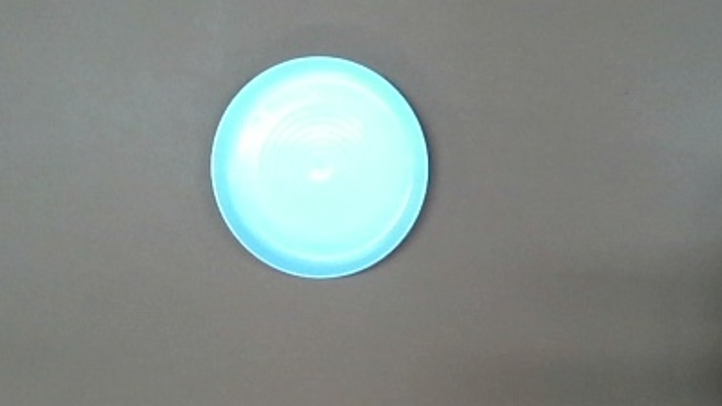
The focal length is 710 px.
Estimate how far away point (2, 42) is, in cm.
61.3
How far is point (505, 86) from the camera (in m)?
0.592
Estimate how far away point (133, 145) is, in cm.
62.1
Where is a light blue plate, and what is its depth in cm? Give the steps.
Location: (318, 149)
Edges: (319, 57), (319, 278)
Size in the image = 278 - 57 = 221 px
True size ≈ 18.6 cm
Distance from the camera = focal length · true size / size in the image = 710 · 18.6 / 221 = 59.8 cm
